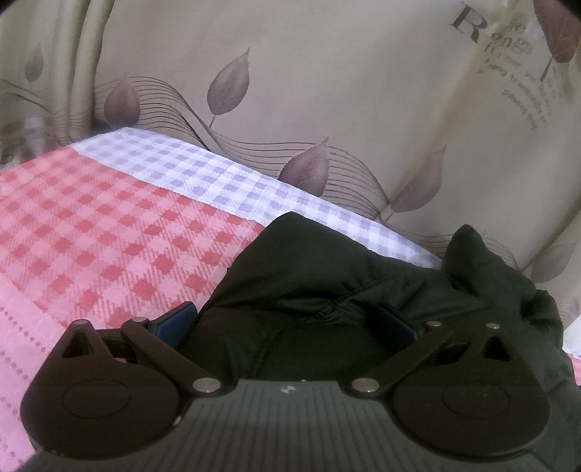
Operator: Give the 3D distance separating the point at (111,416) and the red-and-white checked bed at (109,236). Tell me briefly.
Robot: Going straight from the point at (111,416) to the red-and-white checked bed at (109,236) covers 6.2 in.
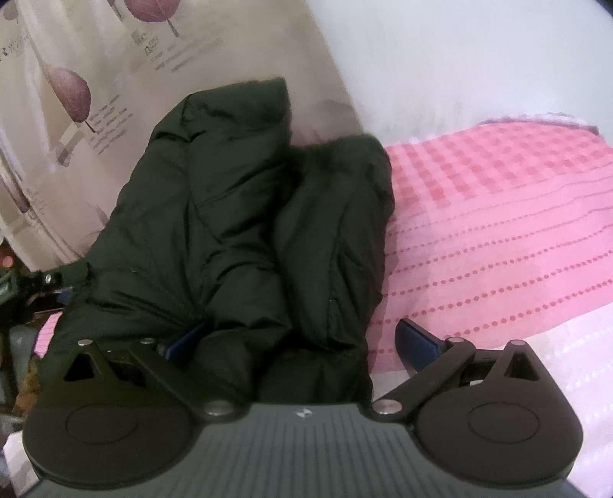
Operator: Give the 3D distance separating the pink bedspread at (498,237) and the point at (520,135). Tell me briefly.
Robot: Going straight from the pink bedspread at (498,237) to the point at (520,135) covers 7.8 in.
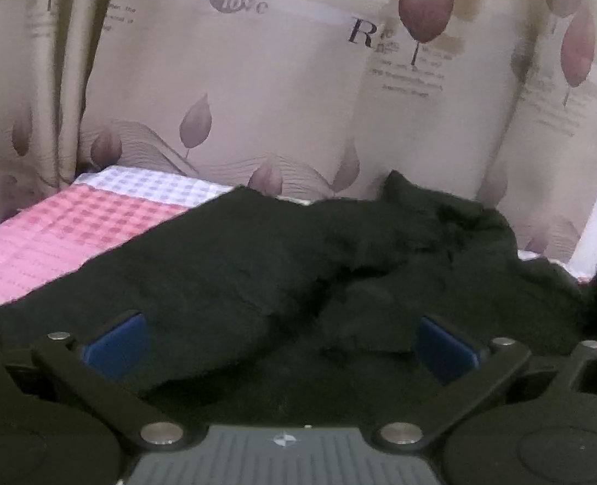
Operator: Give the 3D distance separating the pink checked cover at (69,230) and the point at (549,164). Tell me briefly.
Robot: Going straight from the pink checked cover at (69,230) to the point at (549,164) covers 28.4 in.
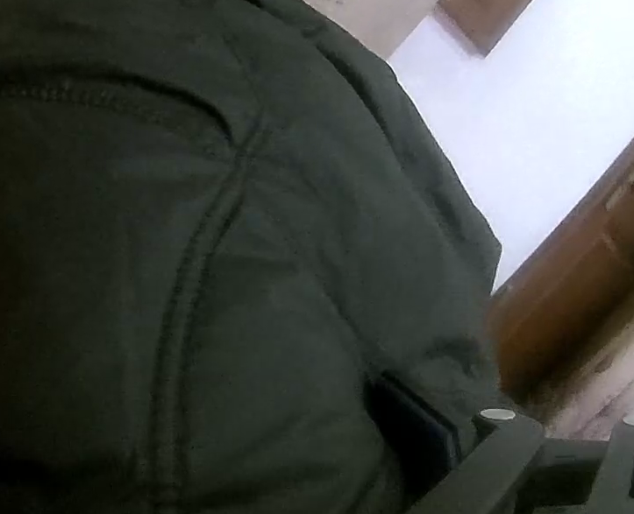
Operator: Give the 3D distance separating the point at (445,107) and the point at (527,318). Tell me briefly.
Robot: Going straight from the point at (445,107) to the point at (527,318) covers 25.9 in.
